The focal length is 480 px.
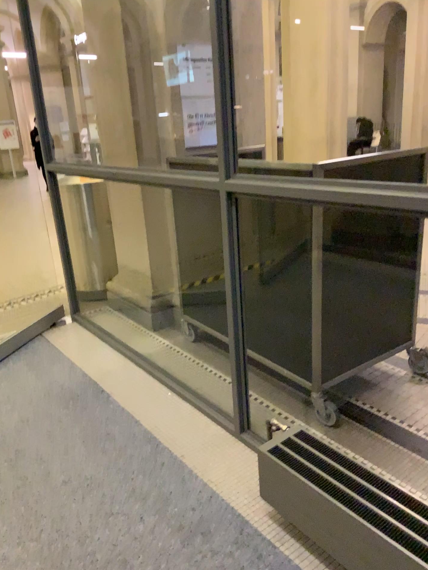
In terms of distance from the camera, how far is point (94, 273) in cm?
394

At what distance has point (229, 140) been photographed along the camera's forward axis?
5.64 feet

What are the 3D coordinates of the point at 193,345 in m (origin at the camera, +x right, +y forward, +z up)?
(-0.13, 3.05, -0.38)

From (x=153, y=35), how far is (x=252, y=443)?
2.45 meters

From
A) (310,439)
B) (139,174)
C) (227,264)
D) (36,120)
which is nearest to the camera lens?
(310,439)

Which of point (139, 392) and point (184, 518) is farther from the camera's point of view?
point (139, 392)

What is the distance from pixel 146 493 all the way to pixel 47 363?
4.54ft

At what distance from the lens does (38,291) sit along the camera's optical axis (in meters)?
4.10

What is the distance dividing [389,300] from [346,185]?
1.25 m

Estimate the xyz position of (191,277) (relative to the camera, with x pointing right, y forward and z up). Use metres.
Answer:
(-0.14, 2.92, 0.04)

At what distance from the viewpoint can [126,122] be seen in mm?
3178

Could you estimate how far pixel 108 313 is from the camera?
369 cm

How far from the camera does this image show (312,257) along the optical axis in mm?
1998

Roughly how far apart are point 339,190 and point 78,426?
168 centimetres

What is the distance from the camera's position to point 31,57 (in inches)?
122

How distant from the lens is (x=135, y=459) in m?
2.05

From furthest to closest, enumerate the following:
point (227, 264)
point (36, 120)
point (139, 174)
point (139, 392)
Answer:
point (36, 120) > point (139, 174) > point (139, 392) > point (227, 264)

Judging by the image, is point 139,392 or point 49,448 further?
point 139,392

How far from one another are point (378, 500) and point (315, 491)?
0.18 m

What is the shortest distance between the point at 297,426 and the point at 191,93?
2.17 metres

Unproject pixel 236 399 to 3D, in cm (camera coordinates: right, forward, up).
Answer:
(10, 223, -53)

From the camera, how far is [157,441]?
84.8 inches

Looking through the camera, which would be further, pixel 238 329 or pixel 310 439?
pixel 238 329
